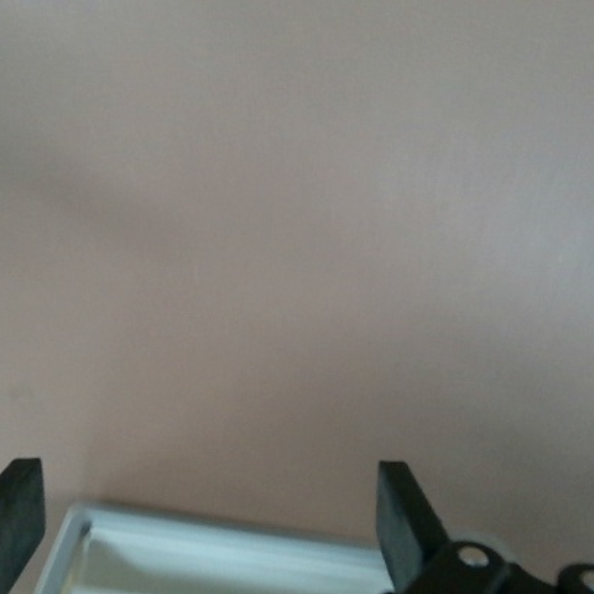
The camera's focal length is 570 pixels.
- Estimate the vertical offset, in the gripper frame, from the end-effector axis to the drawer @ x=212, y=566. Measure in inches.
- 7.8 inches down
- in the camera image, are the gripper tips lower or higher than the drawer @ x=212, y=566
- Higher
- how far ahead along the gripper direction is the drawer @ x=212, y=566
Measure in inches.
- About 10.9 inches
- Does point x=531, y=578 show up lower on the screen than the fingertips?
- Yes
